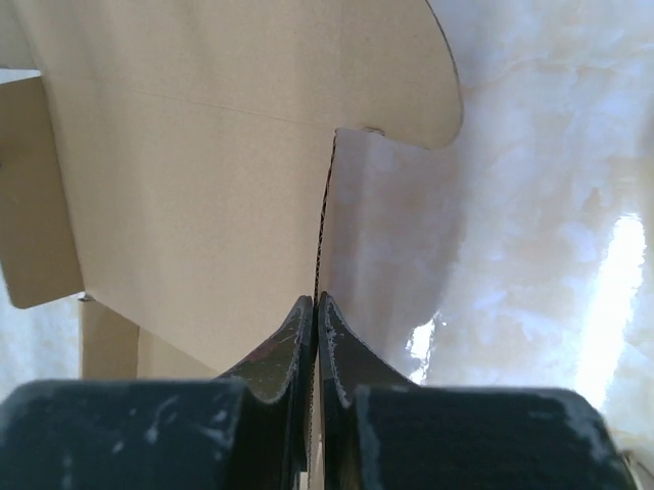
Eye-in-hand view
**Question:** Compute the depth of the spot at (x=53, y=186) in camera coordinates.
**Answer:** ~319 mm

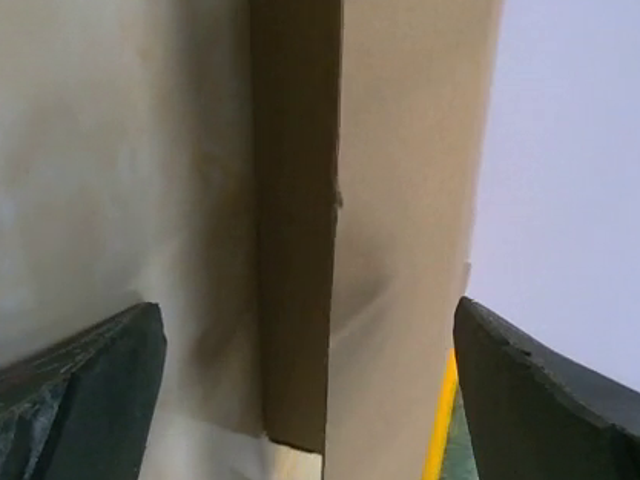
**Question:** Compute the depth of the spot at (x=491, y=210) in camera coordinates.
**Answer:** ~756 mm

